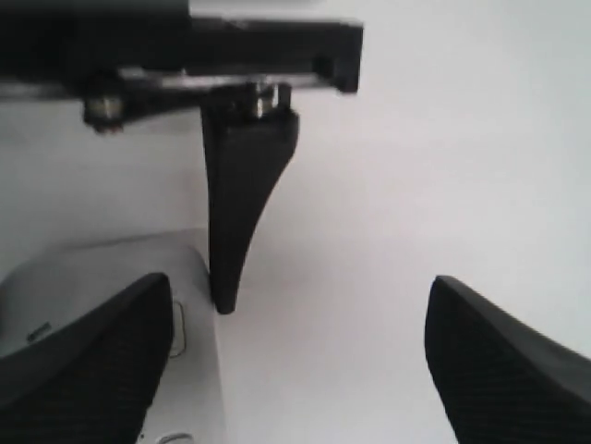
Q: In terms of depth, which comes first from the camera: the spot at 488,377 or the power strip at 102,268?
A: The spot at 488,377
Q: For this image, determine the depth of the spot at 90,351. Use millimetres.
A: 77mm
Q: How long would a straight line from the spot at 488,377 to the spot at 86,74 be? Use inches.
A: 4in
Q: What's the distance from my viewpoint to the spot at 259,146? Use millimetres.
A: 118mm
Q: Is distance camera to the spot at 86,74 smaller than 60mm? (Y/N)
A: N
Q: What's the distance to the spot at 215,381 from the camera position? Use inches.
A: 6in
